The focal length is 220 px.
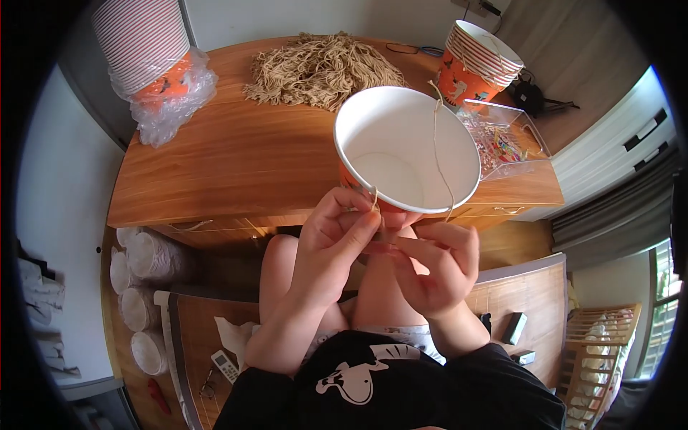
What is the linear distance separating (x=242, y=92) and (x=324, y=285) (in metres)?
0.428

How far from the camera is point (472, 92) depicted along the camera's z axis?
1.133ft

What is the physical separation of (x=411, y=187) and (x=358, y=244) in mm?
194

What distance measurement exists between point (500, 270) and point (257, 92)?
993mm

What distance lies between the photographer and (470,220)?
0.645 metres

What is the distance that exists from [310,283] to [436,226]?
0.120 m

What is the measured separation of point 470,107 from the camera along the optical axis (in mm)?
385

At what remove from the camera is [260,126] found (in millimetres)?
340

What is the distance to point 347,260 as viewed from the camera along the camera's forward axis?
0.189 m

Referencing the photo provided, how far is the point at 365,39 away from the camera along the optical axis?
1.498 ft

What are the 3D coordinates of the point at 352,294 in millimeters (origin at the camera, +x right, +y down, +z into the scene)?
(-1, 191, 574)

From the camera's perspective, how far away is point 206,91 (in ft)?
1.084

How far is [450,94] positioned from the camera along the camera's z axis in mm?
383

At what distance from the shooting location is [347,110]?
0.206 m

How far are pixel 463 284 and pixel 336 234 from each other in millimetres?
125

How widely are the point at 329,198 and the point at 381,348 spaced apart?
341mm

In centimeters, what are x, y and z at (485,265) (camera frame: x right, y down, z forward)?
(92.3, 29.2, 129.8)

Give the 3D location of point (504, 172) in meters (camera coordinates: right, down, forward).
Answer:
(0.332, -0.111, 0.387)
